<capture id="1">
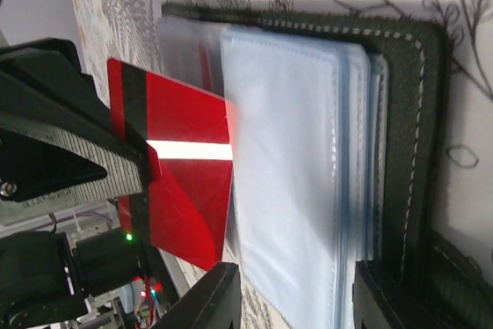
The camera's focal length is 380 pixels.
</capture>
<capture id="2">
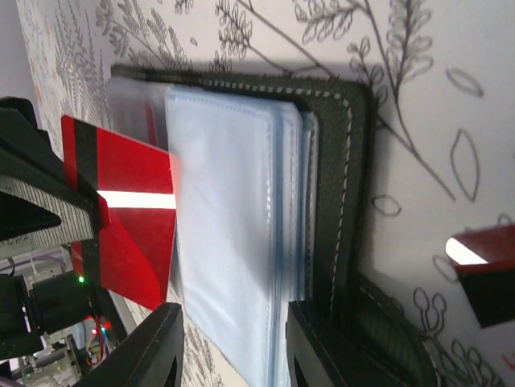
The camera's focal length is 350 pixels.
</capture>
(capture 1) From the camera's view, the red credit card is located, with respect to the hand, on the left.
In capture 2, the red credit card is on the left.
